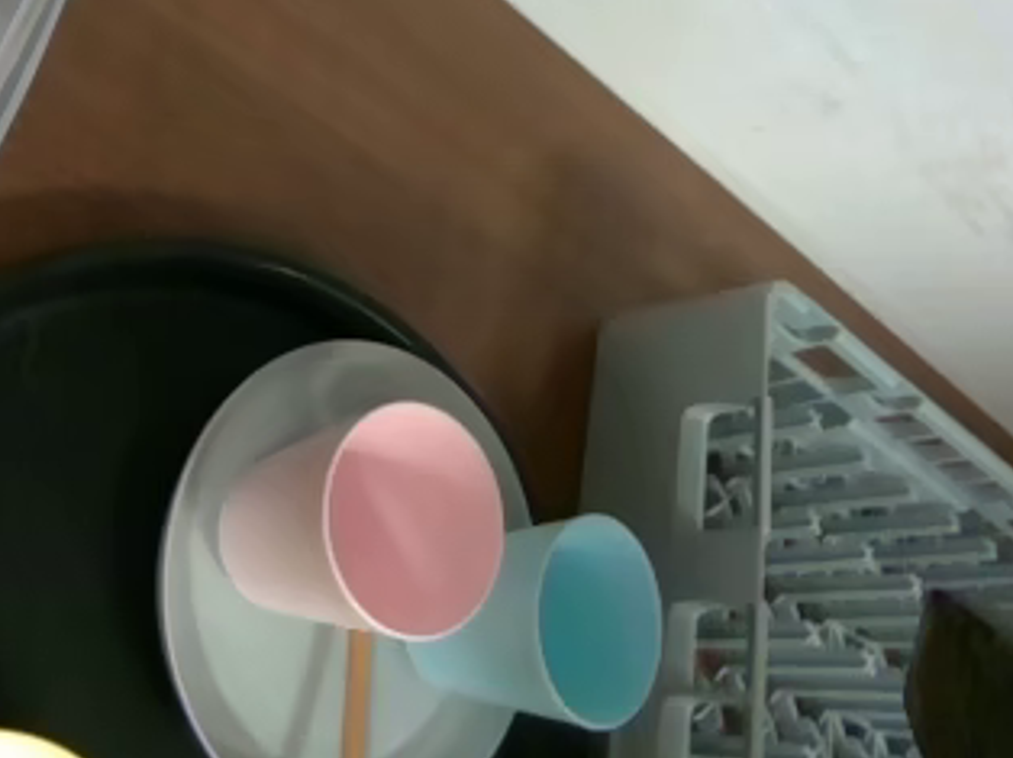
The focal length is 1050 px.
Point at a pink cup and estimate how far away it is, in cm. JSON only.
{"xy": [362, 517], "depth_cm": 34.3}
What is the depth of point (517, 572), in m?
0.374
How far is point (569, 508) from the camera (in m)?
0.543
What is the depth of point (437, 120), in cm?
54.5
